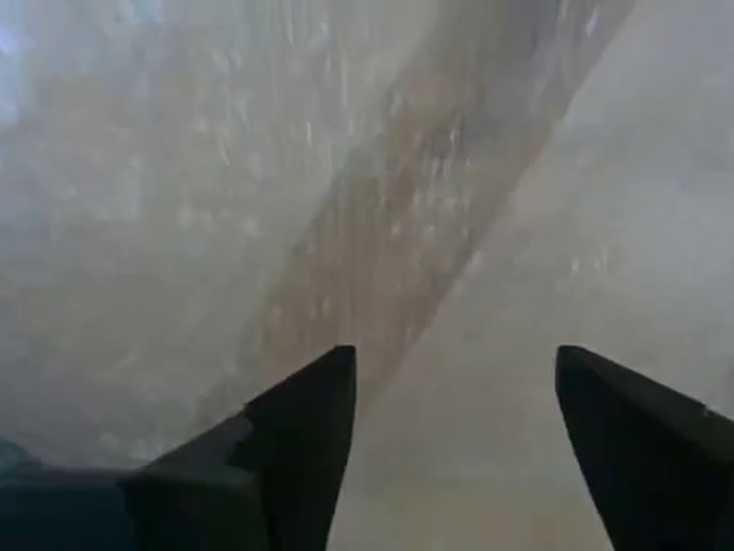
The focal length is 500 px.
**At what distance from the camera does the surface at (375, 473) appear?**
16 cm.

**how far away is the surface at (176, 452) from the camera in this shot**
6 cm.

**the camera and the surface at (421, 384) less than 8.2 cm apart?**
No.

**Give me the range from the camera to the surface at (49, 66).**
14 cm.

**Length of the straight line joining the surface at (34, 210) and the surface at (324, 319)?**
9 cm.

